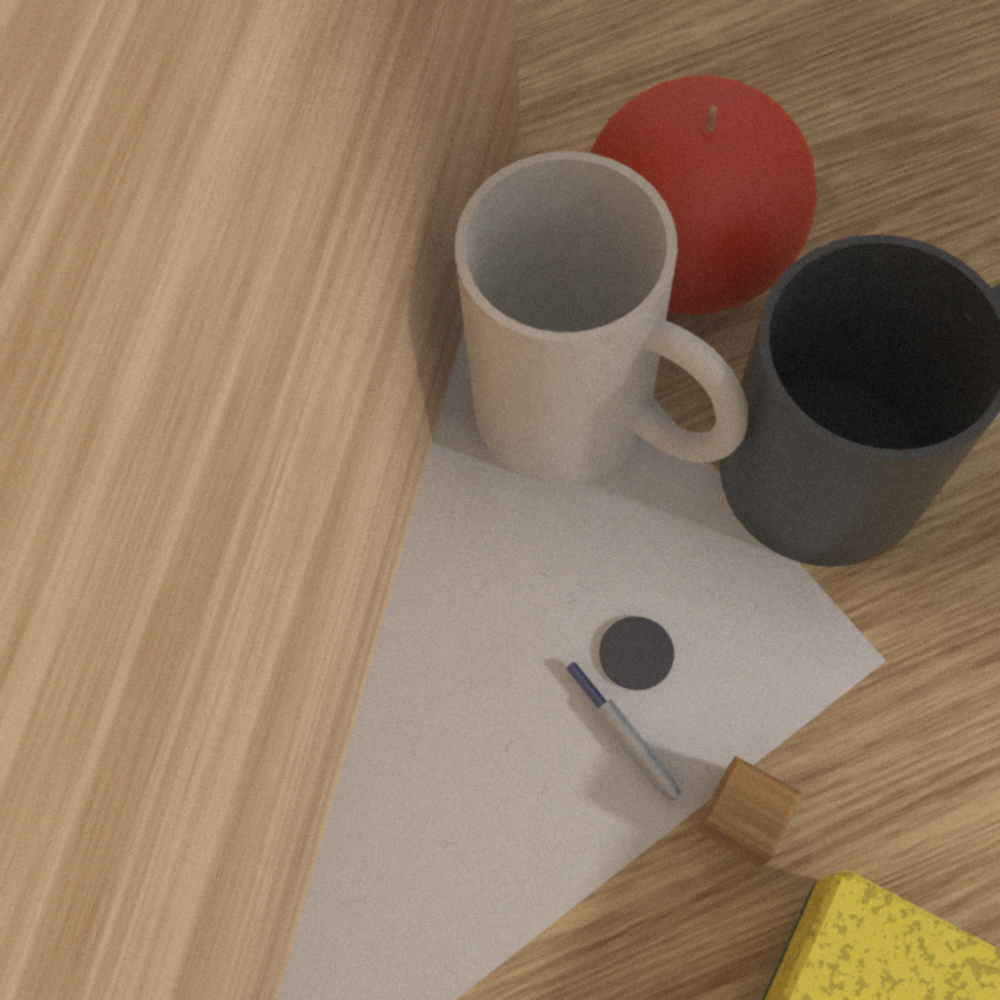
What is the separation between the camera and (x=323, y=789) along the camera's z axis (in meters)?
0.409

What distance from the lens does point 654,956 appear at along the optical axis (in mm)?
407

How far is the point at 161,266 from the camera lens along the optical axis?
0.673ft

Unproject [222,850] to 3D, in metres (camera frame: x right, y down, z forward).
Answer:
(-0.066, 0.084, 0.309)

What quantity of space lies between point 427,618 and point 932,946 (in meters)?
0.190

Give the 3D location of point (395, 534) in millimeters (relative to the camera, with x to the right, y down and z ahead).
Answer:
(-36, 12, 441)

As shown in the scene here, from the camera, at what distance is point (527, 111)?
1.734ft

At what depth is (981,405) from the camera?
15.45 inches

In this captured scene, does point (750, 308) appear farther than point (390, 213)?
Yes

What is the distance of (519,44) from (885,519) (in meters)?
0.263

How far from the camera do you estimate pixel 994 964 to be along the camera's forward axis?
14.45 inches

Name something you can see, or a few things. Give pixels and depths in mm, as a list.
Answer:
- coin [636, 653]: 441 mm
- plug [628, 736]: 425 mm

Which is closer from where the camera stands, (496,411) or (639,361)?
(639,361)

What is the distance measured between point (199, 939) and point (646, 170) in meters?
0.276

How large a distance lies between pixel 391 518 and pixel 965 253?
0.812 feet

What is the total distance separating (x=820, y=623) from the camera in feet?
1.458

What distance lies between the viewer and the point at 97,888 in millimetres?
233

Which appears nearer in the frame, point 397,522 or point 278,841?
point 278,841
